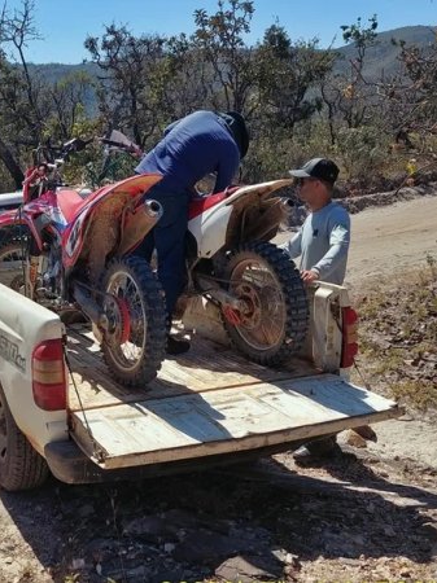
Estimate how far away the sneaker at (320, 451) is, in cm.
532.4
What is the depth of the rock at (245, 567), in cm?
357.8
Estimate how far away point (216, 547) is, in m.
3.814
